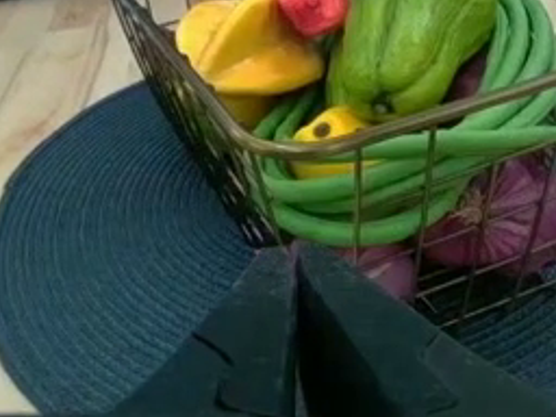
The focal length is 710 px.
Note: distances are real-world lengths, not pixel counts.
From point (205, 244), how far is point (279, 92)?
90 millimetres

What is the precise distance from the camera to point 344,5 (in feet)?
1.087

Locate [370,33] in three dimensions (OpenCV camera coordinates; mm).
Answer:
(36, -69, 277)

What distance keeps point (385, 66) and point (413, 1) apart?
31mm

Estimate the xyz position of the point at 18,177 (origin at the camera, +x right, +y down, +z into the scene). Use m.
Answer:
(-0.163, -0.020, 0.430)

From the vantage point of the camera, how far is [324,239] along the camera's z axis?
0.815 feet

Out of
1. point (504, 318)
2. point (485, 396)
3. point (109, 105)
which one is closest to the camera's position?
point (485, 396)

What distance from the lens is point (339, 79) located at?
0.975 feet

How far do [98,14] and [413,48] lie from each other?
45.7 centimetres

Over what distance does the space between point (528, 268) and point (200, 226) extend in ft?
0.536

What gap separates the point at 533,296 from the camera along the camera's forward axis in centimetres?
31.6

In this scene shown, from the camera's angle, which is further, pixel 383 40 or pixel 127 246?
pixel 127 246

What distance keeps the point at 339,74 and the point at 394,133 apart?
0.095 metres

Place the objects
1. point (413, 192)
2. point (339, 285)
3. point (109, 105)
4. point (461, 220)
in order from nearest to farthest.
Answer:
point (339, 285) → point (413, 192) → point (461, 220) → point (109, 105)

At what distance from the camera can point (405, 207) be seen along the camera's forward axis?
0.804 feet

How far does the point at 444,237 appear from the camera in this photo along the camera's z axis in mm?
262

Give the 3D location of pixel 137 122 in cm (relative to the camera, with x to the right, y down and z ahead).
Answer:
(-9.6, -5.9, 47.1)

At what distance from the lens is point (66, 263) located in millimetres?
359

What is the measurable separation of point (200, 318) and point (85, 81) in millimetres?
280

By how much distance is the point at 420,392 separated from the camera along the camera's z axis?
6.5cm

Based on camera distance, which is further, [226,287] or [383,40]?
[226,287]

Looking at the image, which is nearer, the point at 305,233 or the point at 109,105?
the point at 305,233

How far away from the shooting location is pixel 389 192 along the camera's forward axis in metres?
0.237
